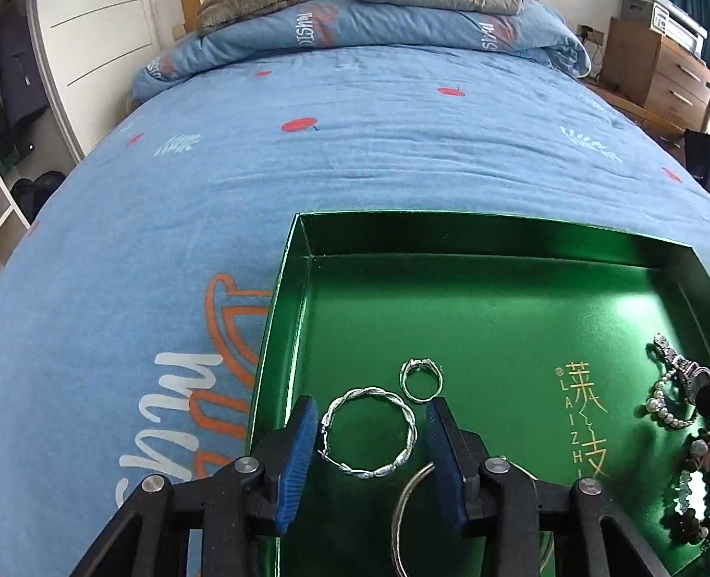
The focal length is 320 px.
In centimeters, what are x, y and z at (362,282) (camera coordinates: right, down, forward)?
(0.4, -0.3, 17.5)

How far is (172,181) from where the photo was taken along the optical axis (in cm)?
29.2

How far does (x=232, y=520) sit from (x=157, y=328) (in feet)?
0.518

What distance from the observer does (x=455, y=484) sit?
64mm

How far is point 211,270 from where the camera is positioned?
0.644 ft

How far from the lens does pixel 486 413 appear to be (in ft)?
0.414

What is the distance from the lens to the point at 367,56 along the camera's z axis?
0.622 metres

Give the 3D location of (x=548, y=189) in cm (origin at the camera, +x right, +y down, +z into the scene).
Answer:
(17.1, -9.3, 24.1)

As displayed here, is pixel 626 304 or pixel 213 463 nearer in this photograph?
pixel 213 463

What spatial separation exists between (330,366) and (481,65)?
0.773m

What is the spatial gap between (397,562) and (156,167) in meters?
0.443

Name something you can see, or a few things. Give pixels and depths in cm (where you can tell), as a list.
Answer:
- twisted silver bracelet (408, 433)
- thin silver bangle (400, 532)
- blue quilt (364, 137): 30.2 cm
- shiny green tray (494, 298): 16.3 cm
- small silver ring (420, 380)

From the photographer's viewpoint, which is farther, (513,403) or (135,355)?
(135,355)

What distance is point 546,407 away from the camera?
0.404 feet

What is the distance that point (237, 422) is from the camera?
13.2 centimetres

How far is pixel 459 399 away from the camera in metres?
0.132

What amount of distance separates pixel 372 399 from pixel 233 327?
8.5 cm
